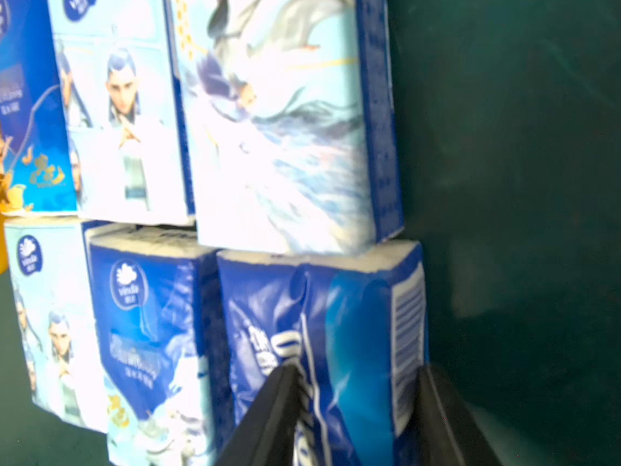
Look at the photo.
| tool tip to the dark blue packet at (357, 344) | 1.1 in. |
